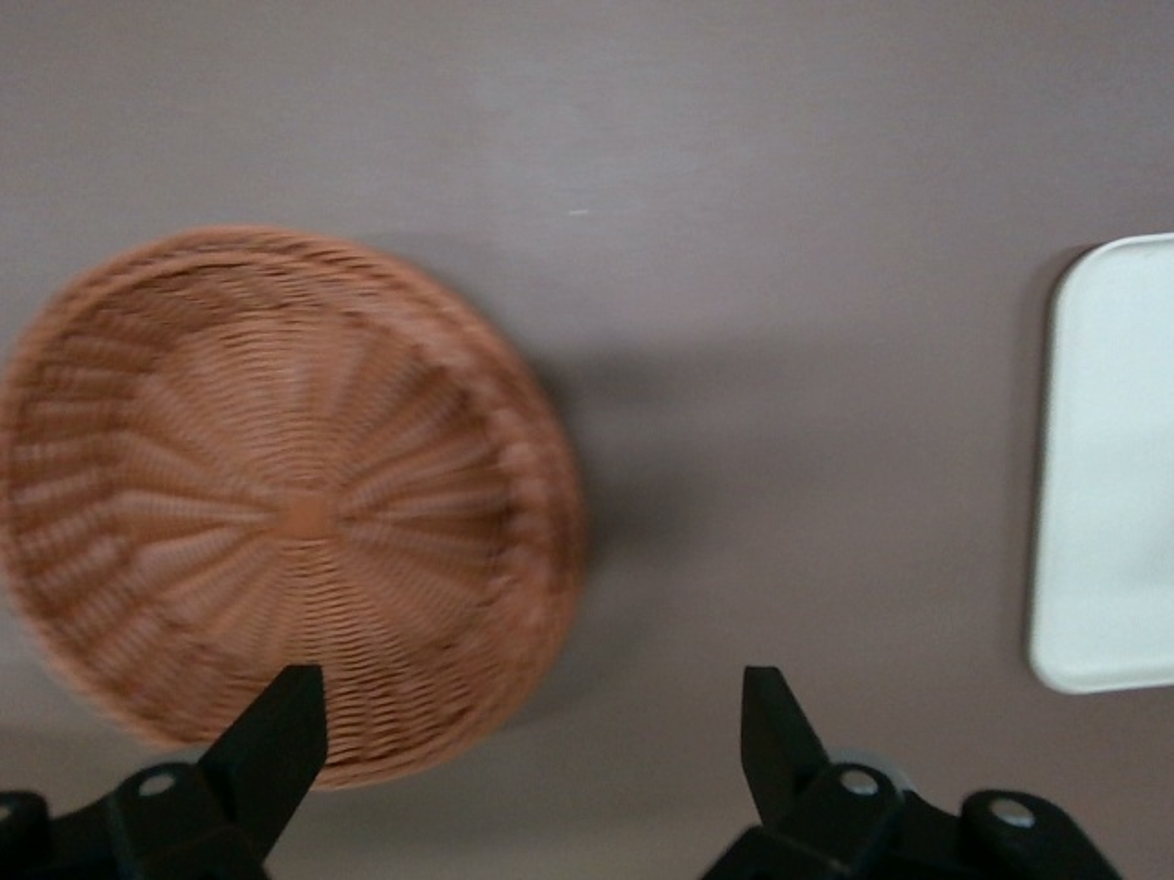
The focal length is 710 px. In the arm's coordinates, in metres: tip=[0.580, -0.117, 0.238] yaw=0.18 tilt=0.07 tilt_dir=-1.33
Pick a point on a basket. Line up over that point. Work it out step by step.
Basket: pixel (277, 497)
Where the gripper would land: (562, 474)
Error right in the image ~ -0.156 m
Error up in the image ~ -0.023 m
Image right, in the arm's axes = (cos(yaw), sin(yaw)) = (cos(0.18), sin(0.18)) = (0.984, 0.179)
Image up, in the arm's axes = (-sin(yaw), cos(yaw)) = (-0.179, 0.984)
Move = error right * image right + error up * image up = -0.156 * (0.984, 0.179) + (-0.023) * (-0.179, 0.984) = (-0.149, -0.051) m
New position = tip + move = (0.580, -0.117) + (-0.149, -0.051) = (0.431, -0.168) m
Distance to move = sqrt((-0.149)**2 + (-0.051)**2) = 0.157 m
Lined up before moving (within 0.02 m)? 0.157 >= 0.02, so no
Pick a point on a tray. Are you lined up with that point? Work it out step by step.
Tray: pixel (1110, 461)
Where the gripper would land: (562, 474)
Error right in the image ~ 0.306 m
Error up in the image ~ -0.013 m
Image right, in the arm's axes = (cos(yaw), sin(yaw)) = (cos(0.18), sin(0.18)) = (0.984, 0.179)
Image up, in the arm's axes = (-sin(yaw), cos(yaw)) = (-0.179, 0.984)
Move = error right * image right + error up * image up = 0.306 * (0.984, 0.179) + (-0.013) * (-0.179, 0.984) = (0.303, 0.042) m
New position = tip + move = (0.580, -0.117) + (0.303, 0.042) = (0.883, -0.075) m
Distance to move = sqrt(0.303**2 + 0.042**2) = 0.306 m
Lined up (within 0.02 m)? 0.306 >= 0.02, so no
